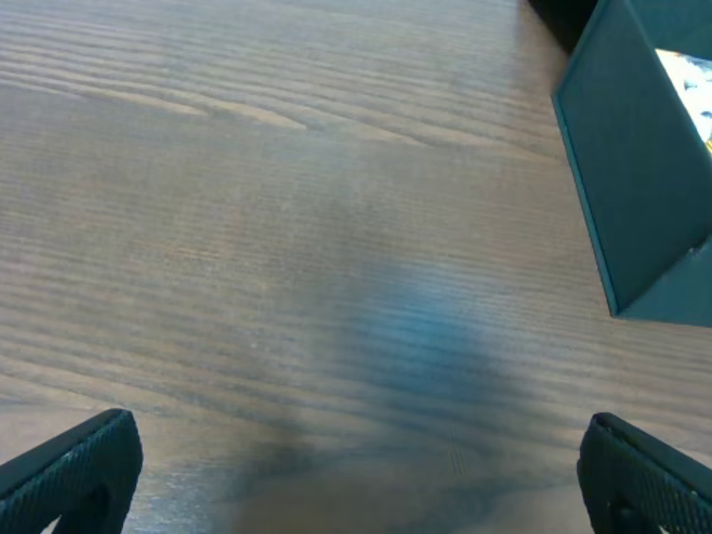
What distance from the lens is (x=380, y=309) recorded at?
9.05 inches

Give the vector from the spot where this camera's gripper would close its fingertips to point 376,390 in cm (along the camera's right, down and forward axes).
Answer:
(0.9, 1.9, 11.2)

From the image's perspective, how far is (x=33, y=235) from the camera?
9.22 inches

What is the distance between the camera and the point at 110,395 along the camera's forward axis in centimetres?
19.5

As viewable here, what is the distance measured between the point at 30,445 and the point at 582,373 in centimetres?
23.3

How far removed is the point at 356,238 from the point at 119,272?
116 millimetres

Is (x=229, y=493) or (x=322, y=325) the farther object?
(x=322, y=325)

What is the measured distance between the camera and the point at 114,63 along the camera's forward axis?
314 mm

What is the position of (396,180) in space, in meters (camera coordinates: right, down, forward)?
(0.024, -0.050, 0.279)

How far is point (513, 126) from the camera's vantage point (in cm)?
31.7

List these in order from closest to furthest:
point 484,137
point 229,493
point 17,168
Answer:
point 229,493, point 17,168, point 484,137

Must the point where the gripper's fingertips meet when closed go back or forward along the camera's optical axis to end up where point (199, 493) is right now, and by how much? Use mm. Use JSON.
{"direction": "forward", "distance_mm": 83}

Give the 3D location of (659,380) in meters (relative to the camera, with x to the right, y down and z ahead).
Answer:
(0.142, 0.053, 0.223)

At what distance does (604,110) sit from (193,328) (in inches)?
9.75

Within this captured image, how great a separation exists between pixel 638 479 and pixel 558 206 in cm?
22.7

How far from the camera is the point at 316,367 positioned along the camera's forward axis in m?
0.210

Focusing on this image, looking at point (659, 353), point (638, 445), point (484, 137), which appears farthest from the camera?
point (484, 137)

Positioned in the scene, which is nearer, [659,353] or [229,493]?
[229,493]

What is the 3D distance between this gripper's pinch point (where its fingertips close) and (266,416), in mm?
111

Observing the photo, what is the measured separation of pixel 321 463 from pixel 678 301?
0.586 ft

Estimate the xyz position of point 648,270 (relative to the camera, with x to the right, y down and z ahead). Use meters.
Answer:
(0.134, 0.002, 0.219)

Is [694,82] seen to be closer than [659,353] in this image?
No

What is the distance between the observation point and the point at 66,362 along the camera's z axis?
0.201m

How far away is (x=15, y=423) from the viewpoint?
0.609ft

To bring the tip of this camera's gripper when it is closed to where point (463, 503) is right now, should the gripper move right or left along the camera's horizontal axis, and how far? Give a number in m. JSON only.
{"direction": "right", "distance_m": 0.042}

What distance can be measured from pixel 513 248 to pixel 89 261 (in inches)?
8.42

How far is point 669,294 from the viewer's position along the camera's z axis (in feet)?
0.716
